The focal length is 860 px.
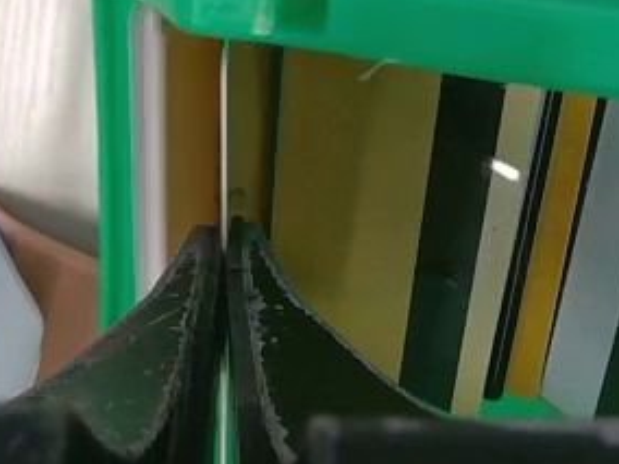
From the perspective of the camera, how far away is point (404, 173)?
17.9 cm

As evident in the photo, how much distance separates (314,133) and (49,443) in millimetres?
150

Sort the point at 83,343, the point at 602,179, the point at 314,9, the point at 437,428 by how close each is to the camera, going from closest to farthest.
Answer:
the point at 437,428 → the point at 314,9 → the point at 602,179 → the point at 83,343

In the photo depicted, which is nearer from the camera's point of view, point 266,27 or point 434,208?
point 266,27

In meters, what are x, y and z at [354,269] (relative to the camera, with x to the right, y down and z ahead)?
(0.010, 0.008, 0.192)

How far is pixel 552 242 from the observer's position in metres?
0.179

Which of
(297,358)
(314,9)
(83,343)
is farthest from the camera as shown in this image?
(83,343)

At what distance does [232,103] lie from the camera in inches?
6.57

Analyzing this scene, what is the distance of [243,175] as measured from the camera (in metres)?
0.176

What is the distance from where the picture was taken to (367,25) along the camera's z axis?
11.0cm

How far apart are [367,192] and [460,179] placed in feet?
0.065

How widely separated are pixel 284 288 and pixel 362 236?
77 mm

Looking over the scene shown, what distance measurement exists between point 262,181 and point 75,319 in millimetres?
86

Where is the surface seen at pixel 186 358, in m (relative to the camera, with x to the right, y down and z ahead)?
(-0.013, 0.013, 0.090)

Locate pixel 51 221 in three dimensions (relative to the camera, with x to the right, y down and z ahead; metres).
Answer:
(-0.072, -0.003, 0.235)

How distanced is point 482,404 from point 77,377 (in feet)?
0.432

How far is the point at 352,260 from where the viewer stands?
0.191 meters

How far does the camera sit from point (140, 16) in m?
0.143

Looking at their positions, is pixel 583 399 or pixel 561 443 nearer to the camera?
pixel 561 443

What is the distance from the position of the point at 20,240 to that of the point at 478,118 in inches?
5.29

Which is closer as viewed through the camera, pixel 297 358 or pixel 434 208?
pixel 297 358

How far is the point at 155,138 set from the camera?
152mm

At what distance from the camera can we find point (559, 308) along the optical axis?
0.187m
